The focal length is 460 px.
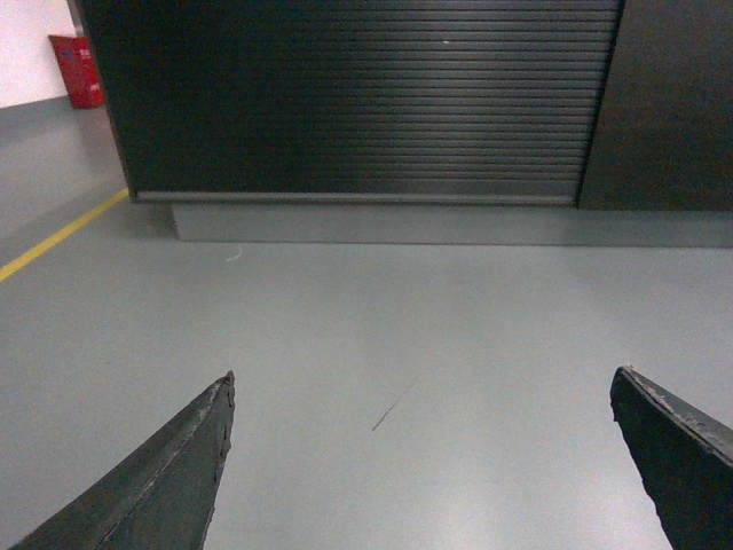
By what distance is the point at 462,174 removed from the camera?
1241mm

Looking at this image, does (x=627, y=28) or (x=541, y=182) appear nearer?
(x=627, y=28)

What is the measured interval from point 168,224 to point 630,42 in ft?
4.79

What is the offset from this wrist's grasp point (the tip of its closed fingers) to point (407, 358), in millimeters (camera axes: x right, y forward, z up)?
(59, 879, -131)

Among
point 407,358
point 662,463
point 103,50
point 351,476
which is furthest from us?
point 103,50

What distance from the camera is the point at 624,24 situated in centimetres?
103.9

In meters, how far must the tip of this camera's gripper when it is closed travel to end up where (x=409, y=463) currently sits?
0.71

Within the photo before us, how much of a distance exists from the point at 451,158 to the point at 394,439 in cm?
75.3

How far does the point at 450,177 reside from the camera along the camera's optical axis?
4.086 feet

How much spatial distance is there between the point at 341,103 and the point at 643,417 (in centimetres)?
118.6

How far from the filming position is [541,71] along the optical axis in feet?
3.63

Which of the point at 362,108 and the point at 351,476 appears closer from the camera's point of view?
the point at 351,476

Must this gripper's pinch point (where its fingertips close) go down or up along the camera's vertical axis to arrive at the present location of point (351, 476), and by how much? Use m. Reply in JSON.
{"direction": "down", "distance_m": 0.279}

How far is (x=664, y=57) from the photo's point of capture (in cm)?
106.7

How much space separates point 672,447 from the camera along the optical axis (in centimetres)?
7.8

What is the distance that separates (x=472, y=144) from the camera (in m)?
1.20

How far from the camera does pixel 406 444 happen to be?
31.01 inches

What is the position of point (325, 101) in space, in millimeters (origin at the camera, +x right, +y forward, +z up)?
(-123, 1161, 462)

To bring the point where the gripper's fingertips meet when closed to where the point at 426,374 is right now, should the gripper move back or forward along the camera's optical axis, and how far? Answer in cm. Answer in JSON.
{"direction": "forward", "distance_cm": 83.5}

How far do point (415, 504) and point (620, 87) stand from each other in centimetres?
104.6

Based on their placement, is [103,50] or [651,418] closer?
[651,418]

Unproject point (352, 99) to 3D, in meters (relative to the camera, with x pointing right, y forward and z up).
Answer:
(-0.057, 1.154, 0.465)

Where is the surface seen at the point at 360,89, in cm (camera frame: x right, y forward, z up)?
(-3.7, 114.2, 48.3)

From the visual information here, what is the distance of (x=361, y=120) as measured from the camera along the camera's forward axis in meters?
1.18

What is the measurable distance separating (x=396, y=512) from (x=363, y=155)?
873 mm

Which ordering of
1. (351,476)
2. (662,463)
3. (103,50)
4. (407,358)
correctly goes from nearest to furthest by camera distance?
(662,463)
(351,476)
(407,358)
(103,50)
